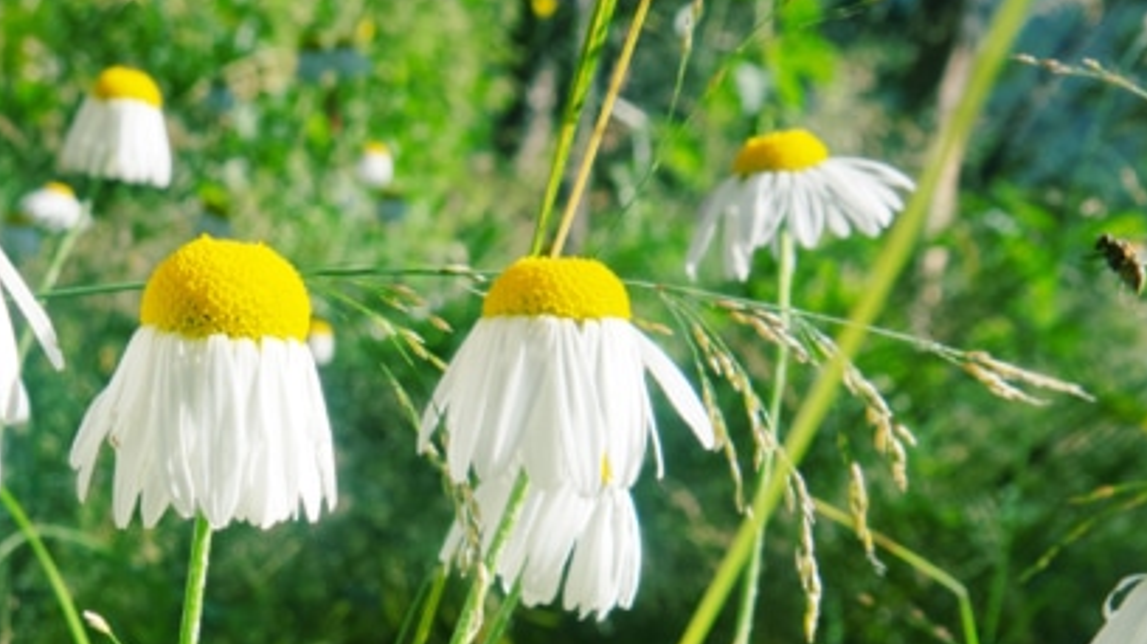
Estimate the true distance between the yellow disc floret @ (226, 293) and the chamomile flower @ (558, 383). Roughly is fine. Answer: about 3 cm
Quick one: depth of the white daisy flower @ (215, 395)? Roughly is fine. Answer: about 19 cm
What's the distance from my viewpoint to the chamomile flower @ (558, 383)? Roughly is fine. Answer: about 19 cm
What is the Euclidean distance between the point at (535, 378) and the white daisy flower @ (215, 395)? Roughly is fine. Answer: about 3 cm
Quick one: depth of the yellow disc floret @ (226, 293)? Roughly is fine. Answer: about 19 cm
